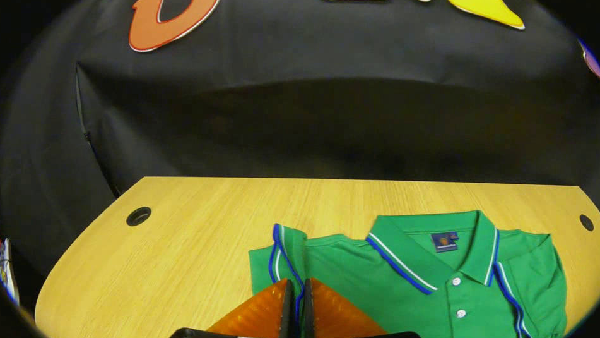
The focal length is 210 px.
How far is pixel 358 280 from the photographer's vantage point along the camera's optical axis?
0.502 feet

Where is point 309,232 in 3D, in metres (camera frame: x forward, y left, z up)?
(0.221, -0.011, -0.082)

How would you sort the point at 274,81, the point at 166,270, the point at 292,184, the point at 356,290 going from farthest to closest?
the point at 292,184 > the point at 274,81 > the point at 166,270 > the point at 356,290

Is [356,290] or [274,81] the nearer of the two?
[356,290]

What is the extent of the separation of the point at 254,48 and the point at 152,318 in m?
0.418

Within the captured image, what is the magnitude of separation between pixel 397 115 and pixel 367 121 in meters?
0.049

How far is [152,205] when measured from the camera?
300mm

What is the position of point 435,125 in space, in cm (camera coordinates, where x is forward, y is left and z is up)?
(25.9, -21.1, 8.4)

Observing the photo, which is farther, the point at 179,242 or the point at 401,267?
the point at 179,242

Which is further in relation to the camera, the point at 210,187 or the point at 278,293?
the point at 210,187

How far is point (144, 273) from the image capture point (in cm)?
16.0

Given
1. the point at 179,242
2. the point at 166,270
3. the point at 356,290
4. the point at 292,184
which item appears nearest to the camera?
the point at 356,290

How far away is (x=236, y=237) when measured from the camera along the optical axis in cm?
22.2

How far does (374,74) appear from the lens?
0.246 meters

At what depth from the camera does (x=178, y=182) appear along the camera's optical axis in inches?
14.62

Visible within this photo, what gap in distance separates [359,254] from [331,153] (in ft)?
0.644

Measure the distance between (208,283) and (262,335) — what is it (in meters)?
0.137

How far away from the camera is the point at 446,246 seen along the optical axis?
16.6 centimetres

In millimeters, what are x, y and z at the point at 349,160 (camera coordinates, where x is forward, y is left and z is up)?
(332, -83, 17)

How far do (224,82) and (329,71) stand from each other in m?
0.164

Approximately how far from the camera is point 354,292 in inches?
5.58

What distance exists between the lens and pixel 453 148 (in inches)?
10.54

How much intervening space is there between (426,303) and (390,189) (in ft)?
0.650
